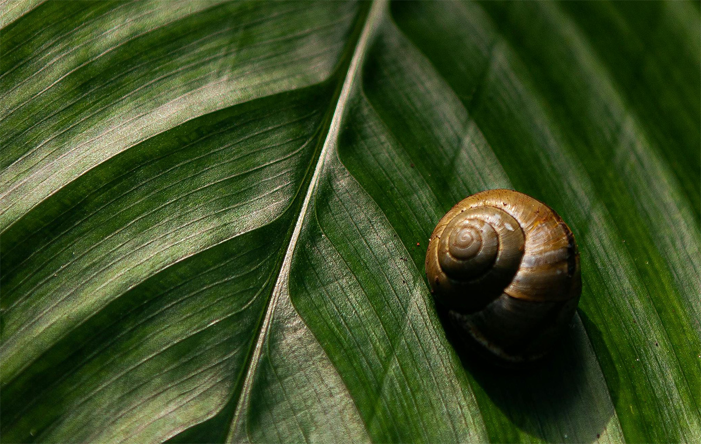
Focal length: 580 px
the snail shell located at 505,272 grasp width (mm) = 19
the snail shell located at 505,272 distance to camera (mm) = 63
